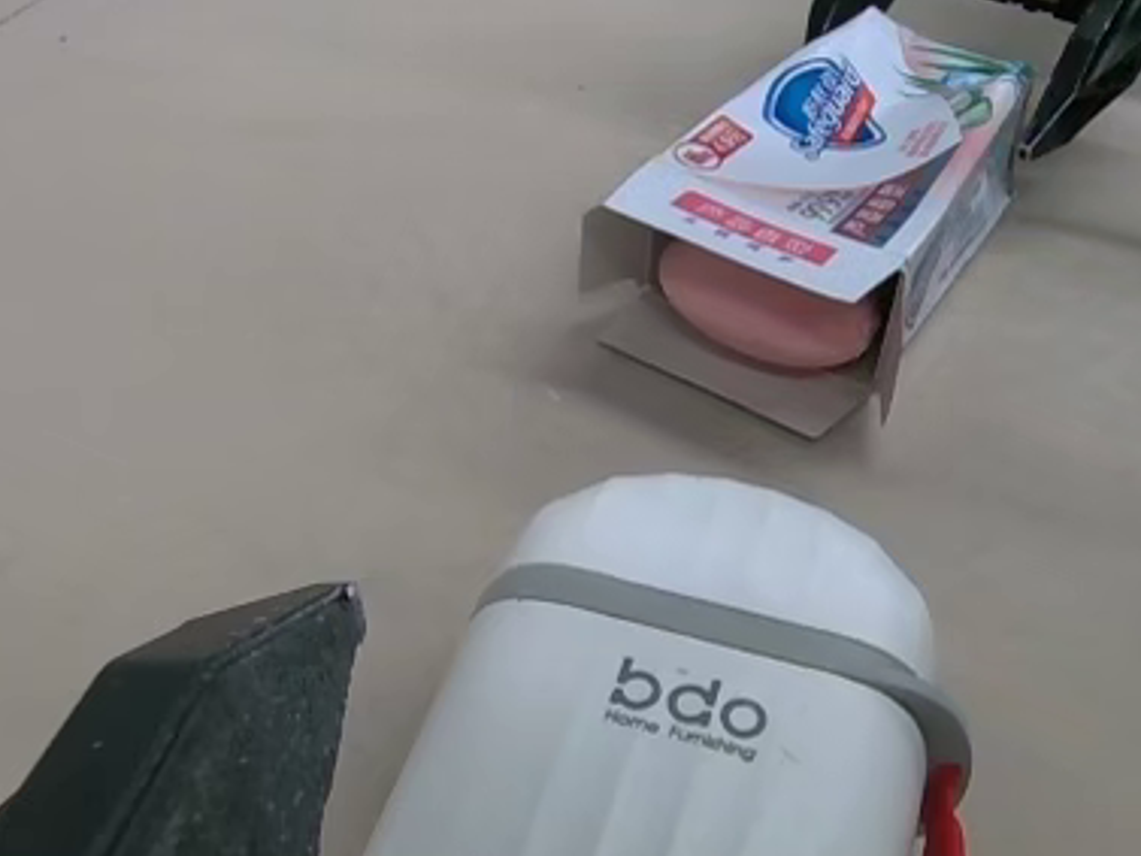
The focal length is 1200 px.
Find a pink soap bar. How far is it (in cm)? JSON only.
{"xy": [767, 319], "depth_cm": 24.1}
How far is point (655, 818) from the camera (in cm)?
13.3
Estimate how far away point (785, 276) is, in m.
0.220
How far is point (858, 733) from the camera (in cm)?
14.6
